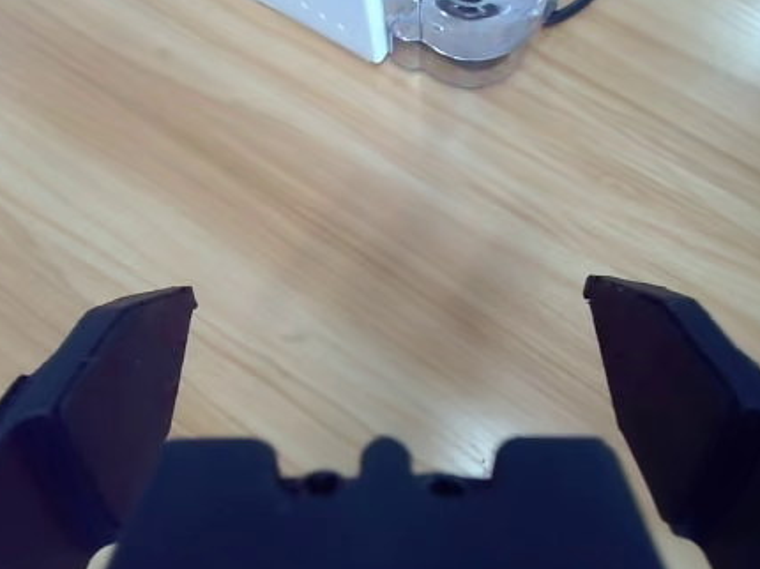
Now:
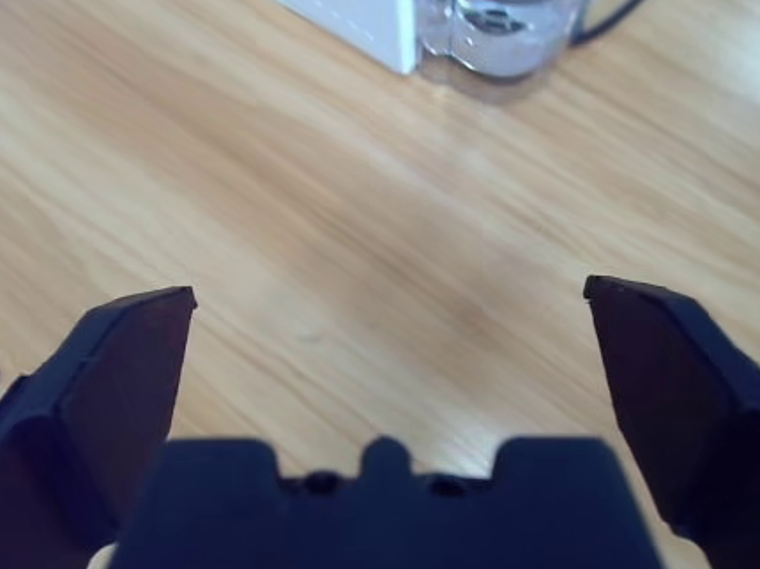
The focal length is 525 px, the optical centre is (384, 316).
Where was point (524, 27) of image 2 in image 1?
[494, 10]
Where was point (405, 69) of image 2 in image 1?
[378, 58]
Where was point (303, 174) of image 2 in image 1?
[280, 170]
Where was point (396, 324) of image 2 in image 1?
[381, 318]
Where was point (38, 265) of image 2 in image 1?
[17, 276]
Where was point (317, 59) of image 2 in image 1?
[289, 51]
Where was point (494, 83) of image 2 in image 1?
[468, 69]
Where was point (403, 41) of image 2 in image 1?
[374, 30]
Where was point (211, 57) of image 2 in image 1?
[180, 54]
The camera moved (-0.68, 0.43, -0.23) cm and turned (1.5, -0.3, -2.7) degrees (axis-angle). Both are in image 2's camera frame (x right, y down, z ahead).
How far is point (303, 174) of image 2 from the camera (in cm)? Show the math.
Same point in image 1: (280, 170)
Lens distortion: small
Corrected for the turn = (280, 170) rotated by (-1.5, 0.3, 2.7) degrees = (290, 180)
Disparity in x = 290 - 303 = -13 px
Pixels from centre = 290 - 384 = -94 px
Depth = (focal length * move right - pixels from centre * move ahead) / disparity = (525 * (-0.68) - (-94) * (-0.23)) / (-13) = (-357 - 21.62) / (-13) = -378.62 / (-13) = 29.1 cm
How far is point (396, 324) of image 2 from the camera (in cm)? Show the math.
Same point in image 1: (381, 318)
Lens distortion: small
Corrected for the turn = (381, 318) rotated by (-1.5, 0.3, 2.7) degrees = (383, 332)
Disparity in x = 383 - 396 = -13 px
Pixels from centre = 383 - 384 = -1 px
Depth = (focal length * move right - pixels from centre * move ahead) / disparity = (525 * (-0.68) - (-1) * (-0.23)) / (-13) = (-357 - 0.23) / (-13) = -357.23 / (-13) = 27.5 cm
